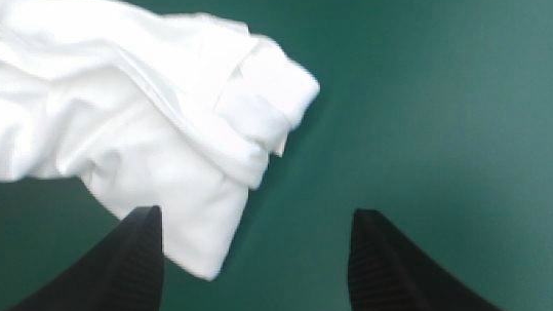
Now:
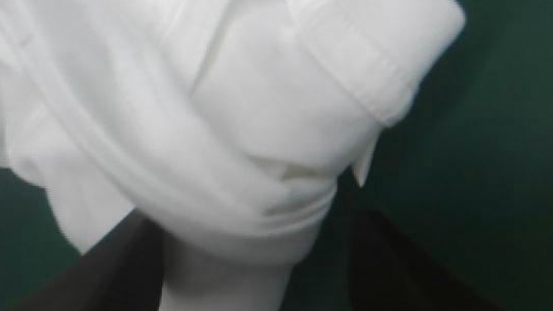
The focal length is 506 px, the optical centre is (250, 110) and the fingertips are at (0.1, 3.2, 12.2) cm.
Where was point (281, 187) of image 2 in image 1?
[255, 147]
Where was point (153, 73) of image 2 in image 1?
[195, 103]
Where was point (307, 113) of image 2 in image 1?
[263, 119]
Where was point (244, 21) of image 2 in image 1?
[229, 87]
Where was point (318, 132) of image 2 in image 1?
[268, 127]
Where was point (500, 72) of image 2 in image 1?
[331, 109]
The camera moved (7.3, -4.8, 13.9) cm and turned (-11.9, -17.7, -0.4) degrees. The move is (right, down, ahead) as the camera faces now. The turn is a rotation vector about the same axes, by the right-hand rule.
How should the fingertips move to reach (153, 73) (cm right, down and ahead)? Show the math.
Same point in image 1: (195, 103)
Lens distortion: small
With the camera's turn undone = (195, 103) rotated by (11.9, 17.7, 0.4) degrees = (355, -6)
Parallax in x = 355 − 153 = 202 px
Pixels from centre = 355 − 250 = 105 px
Depth = (focal length × move right − pixels from centre × move ahead) / parallax = (506 × 7.3 − 105 × 13.9) / 202 = (3693.8 − 1459.5) / 202 = 2234.3 / 202 = 11.1 cm
Right of the camera = (x − centre x) × depth / focal length = (153 − 250) × 11.1 / 506 = -2.1 cm
Down from the camera = (y − centre y) × depth / focal length = (73 − 110) × 11.1 / 506 = -0.8 cm
From the fingertips = (right, down, depth) − fingertips = (-2.1, -0.8, 11.1) − (0.1, 3.2, 12.2) = (-2.2, -4.0, -1.1) cm
Between the fingers? no
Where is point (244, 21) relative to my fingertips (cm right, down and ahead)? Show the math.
Same point in image 1: (229, 87)
Lens distortion: small
With the camera's turn undone = (229, 87) rotated by (11.9, 17.7, 0.4) degrees = (392, -24)
Parallax in x = 392 − 244 = 148 px
Pixels from centre = 392 − 250 = 142 px
Depth = (focal length × move right − pixels from centre × move ahead) / parallax = (506 × 7.3 − 142 × 13.9) / 148 = (3693.8 − 1973.8) / 148 = 1720 / 148 = 11.6 cm
Right of the camera = (x − centre x) × depth / focal length = (244 − 250) × 11.6 / 506 = -0.1 cm
Down from the camera = (y − centre y) × depth / focal length = (21 − 110) × 11.6 / 506 = -2.0 cm
From the fingertips = (right, down, depth) − fingertips = (-0.1, -2.0, 11.6) − (0.1, 3.2, 12.2) = (-0.2, -5.2, -0.6) cm
Between the fingers? no
